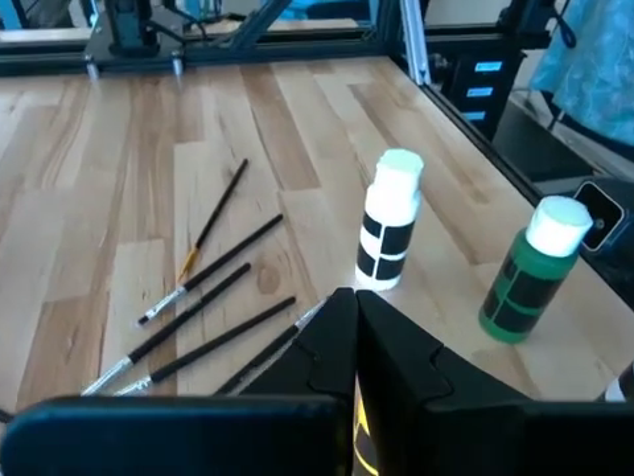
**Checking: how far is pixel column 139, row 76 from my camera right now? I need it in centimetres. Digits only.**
56.3

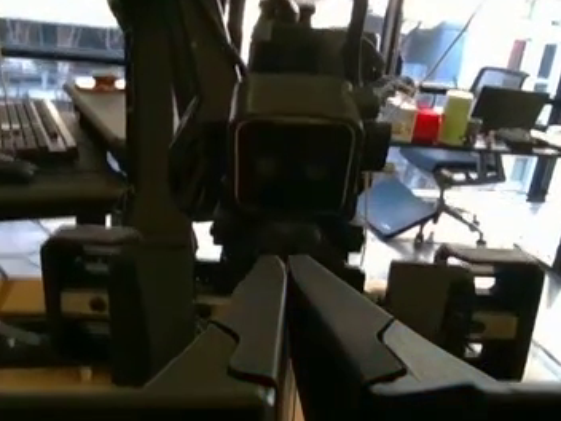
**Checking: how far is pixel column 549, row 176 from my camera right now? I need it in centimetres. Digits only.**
413.1

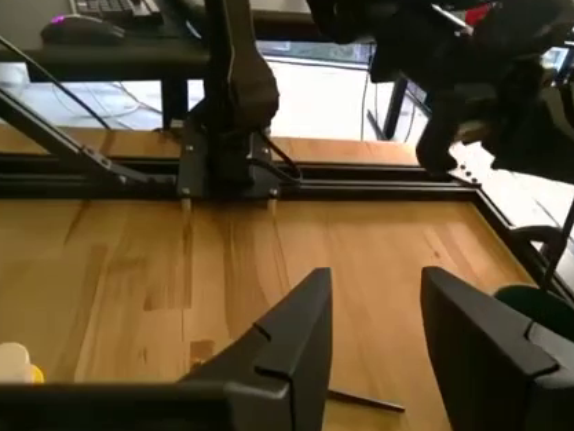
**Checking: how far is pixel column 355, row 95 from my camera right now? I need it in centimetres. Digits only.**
320.3

